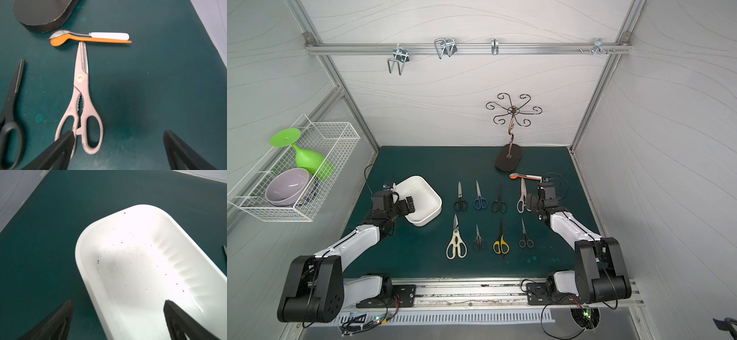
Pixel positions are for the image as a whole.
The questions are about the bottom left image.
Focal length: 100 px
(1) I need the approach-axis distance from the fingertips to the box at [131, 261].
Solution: 10.0 cm
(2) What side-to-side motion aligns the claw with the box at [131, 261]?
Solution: right by 2.5 cm
